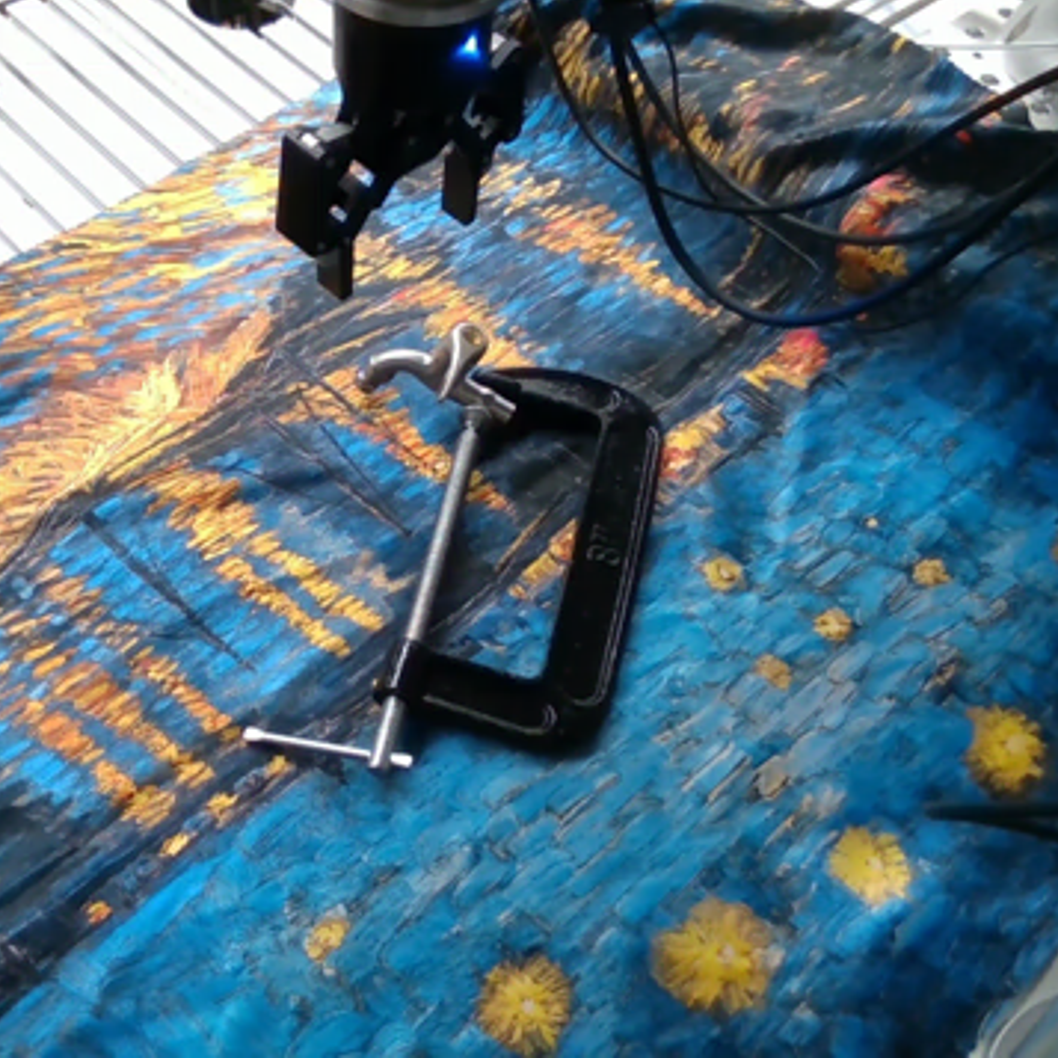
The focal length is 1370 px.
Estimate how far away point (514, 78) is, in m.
0.703
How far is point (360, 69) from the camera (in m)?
0.634
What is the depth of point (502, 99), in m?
0.713
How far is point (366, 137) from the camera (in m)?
0.656
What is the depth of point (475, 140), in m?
0.706
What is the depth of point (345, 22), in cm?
62.7
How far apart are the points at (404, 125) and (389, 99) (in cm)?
3.1
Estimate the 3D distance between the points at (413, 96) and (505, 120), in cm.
10.3
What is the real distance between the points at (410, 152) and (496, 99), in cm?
7.6
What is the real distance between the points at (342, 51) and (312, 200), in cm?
6.9
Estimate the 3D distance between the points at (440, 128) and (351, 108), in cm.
5.8
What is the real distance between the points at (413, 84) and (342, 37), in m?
0.041
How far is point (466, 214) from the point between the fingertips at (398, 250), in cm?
4.4
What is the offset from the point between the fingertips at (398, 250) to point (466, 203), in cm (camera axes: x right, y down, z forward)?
3.8, -2.7, 0.3
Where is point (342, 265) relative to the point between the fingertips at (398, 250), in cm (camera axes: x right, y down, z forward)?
-3.1, 1.6, -4.2
